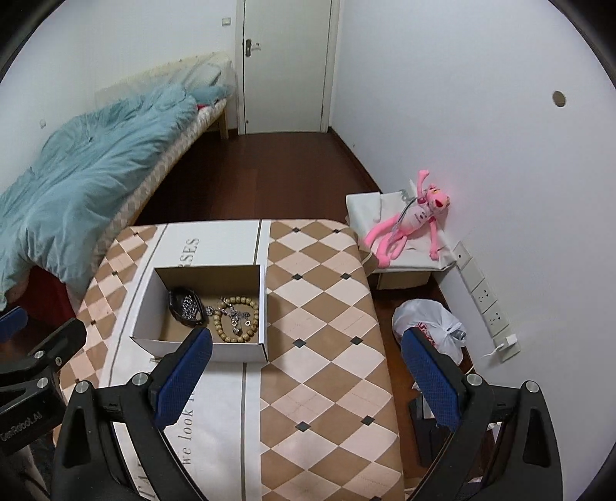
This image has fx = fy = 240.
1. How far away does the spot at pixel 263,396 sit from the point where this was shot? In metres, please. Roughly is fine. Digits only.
0.27
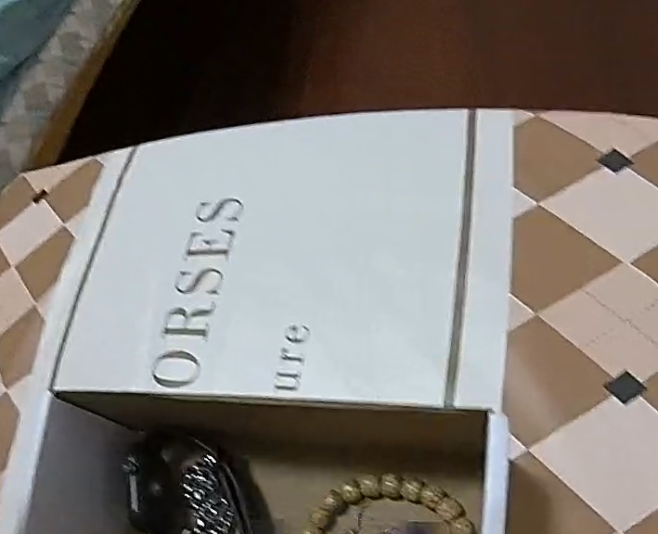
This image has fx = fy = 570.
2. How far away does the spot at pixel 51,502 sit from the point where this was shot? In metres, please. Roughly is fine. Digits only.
0.20
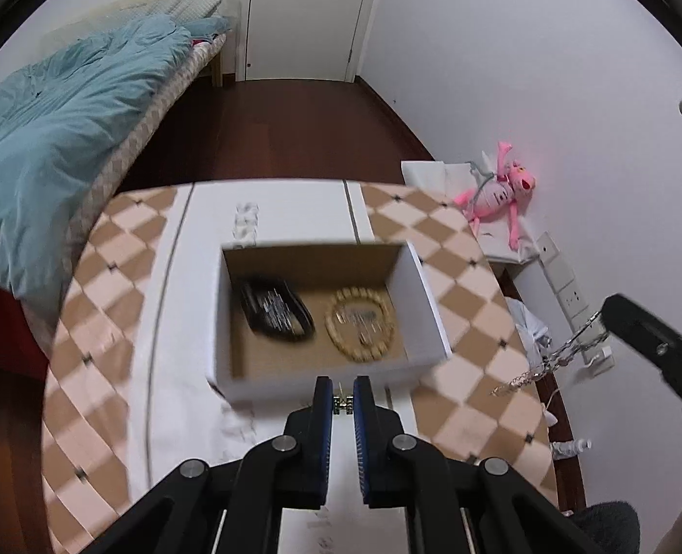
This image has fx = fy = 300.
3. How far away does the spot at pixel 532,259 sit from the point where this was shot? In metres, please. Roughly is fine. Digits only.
0.81
